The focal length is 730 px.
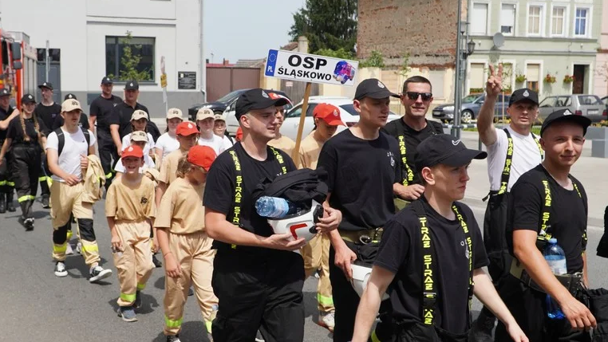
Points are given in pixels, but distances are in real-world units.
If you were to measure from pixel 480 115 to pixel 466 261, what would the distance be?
206 centimetres

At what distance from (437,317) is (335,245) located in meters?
1.25

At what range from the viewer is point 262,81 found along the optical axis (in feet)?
142

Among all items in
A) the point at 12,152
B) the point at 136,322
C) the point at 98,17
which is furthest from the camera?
the point at 98,17

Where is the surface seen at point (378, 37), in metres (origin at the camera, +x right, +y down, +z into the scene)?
(5.34, -9.67, 52.92)

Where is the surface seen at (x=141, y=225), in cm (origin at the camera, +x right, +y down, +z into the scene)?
(-148, 50, 656)

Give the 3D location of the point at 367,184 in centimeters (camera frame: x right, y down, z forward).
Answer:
(40, 9, 471)

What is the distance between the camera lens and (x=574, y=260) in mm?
3886

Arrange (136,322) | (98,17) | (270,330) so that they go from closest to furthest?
(270,330) < (136,322) < (98,17)

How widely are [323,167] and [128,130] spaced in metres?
7.01

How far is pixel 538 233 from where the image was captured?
3788 millimetres

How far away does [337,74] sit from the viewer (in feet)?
21.6

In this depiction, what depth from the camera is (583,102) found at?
3548 centimetres

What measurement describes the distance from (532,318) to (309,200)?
128 centimetres

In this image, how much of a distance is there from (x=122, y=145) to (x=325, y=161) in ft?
20.8

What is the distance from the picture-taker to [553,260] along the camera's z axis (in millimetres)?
3839

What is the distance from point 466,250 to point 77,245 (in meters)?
6.49

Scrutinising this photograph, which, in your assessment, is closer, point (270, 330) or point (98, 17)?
point (270, 330)

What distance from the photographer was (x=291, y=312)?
4.05m

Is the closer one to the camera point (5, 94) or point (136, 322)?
point (136, 322)

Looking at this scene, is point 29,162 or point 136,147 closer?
point 136,147

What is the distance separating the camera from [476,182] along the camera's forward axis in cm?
1551

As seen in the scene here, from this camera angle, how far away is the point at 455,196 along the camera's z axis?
3298 mm
